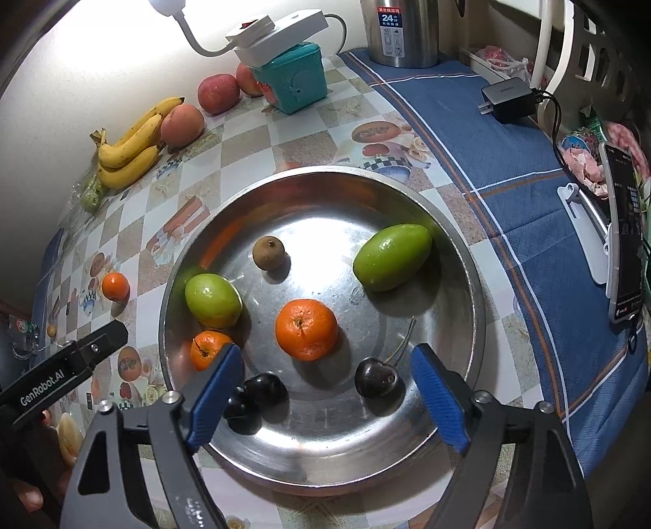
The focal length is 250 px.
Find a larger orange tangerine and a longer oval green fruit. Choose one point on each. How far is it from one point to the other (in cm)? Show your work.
Larger orange tangerine: at (306, 328), depth ≈ 14.4 cm
Longer oval green fruit: at (392, 257), depth ≈ 14.9 cm
Gap across the image ≈ 6.7 cm
Depth gap = 14.9 - 14.4 = 0.5 cm
Total distance = √(gap across the image² + depth gap²) = √(6.7² + 0.5²) = 6.7 cm
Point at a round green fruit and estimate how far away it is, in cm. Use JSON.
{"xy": [212, 300], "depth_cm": 16.7}
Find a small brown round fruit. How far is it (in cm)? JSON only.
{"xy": [269, 253], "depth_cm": 18.3}
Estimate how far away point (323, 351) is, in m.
0.150
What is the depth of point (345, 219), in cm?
19.9
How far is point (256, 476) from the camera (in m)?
0.118
